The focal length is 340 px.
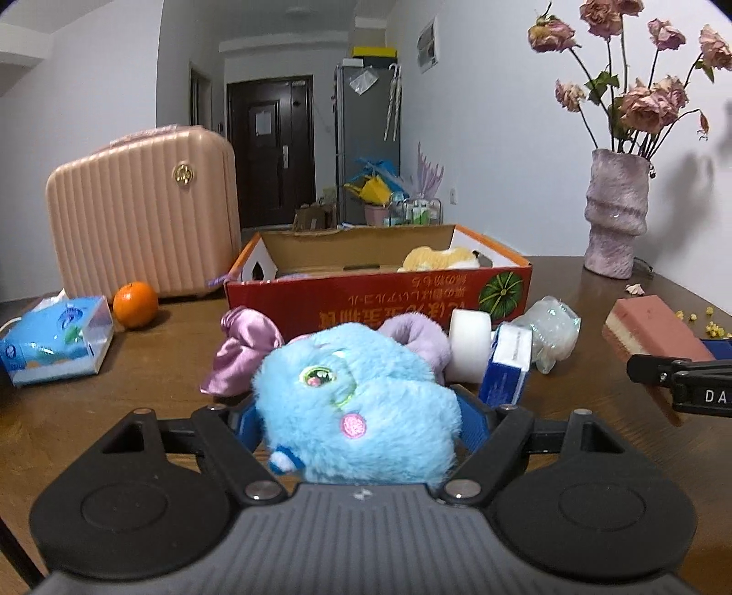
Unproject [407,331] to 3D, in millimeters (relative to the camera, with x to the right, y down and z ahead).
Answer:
(35, 20, 274)

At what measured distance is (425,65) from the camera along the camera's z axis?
1.901m

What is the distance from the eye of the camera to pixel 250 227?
4.595m

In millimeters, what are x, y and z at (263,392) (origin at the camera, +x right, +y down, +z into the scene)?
(-37, 32, 120)

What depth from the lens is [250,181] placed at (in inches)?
169.59

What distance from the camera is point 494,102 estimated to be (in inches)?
48.33

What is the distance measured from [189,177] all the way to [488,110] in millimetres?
1416

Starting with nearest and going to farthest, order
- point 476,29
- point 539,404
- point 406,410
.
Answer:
point 406,410 → point 539,404 → point 476,29

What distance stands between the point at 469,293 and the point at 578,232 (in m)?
0.807

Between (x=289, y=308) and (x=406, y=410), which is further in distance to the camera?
(x=289, y=308)

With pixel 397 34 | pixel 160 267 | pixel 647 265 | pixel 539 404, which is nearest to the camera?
pixel 539 404

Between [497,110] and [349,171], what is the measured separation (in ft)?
5.817

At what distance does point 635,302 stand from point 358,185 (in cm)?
272.4

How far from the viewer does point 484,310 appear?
36.4cm

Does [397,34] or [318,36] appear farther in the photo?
[318,36]

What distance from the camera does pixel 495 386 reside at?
18.4 centimetres

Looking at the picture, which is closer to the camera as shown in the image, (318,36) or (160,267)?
(160,267)

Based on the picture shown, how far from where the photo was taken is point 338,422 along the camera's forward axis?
0.108 m

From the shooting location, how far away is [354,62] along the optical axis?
2428 mm

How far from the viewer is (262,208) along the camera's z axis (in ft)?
14.786

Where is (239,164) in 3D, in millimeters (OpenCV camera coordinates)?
(-1700, -1930, 4183)

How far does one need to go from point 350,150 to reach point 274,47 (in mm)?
2475

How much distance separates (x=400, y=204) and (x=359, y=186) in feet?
2.703
